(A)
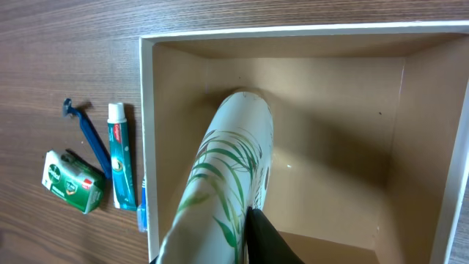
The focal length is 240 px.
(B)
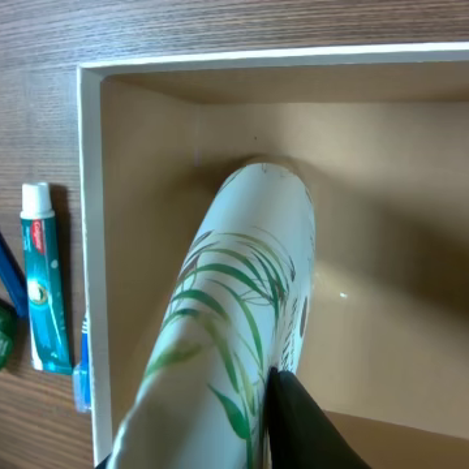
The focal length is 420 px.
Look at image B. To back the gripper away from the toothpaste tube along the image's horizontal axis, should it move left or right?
right
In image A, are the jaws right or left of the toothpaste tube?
right
